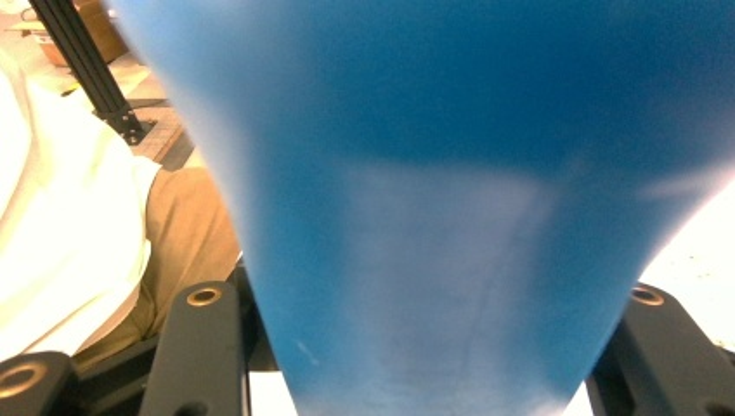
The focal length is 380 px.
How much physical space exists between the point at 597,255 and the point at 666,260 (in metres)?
0.185

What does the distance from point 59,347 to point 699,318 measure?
1.206ft

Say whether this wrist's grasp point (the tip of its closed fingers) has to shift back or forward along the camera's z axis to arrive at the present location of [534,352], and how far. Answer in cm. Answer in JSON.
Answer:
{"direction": "back", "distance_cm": 4.9}

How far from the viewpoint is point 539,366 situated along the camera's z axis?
0.066m

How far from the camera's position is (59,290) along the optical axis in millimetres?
268

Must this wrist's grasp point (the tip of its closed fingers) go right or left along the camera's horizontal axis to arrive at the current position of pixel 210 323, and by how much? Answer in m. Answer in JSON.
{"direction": "left", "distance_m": 0.036}

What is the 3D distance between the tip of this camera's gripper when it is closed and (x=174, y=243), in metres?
0.300

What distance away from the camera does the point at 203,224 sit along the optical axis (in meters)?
0.358

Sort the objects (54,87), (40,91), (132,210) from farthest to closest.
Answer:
(54,87) > (40,91) > (132,210)

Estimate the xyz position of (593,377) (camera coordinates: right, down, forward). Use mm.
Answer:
(43, 32, 71)

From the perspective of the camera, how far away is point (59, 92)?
1.779 m

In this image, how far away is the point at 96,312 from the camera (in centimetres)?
27.0

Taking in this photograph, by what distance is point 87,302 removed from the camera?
0.886 feet

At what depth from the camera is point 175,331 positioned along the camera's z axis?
0.064m

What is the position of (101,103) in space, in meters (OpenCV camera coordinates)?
(-0.967, -0.379, 1.360)

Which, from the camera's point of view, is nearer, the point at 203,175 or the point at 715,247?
the point at 715,247

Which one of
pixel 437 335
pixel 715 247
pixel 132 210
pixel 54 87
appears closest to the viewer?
pixel 437 335

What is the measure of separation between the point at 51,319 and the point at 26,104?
19.5 cm

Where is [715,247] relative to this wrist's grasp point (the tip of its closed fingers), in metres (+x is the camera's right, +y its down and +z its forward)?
(0.172, 0.014, 0.082)

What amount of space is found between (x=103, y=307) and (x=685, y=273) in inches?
14.33

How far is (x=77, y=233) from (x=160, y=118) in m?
1.452

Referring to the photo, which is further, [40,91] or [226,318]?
[40,91]

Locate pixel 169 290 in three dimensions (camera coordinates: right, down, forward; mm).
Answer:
(-180, 76, 342)

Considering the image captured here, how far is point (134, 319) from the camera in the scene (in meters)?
0.317

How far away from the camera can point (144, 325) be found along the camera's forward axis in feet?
1.089

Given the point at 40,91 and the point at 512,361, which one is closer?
the point at 512,361
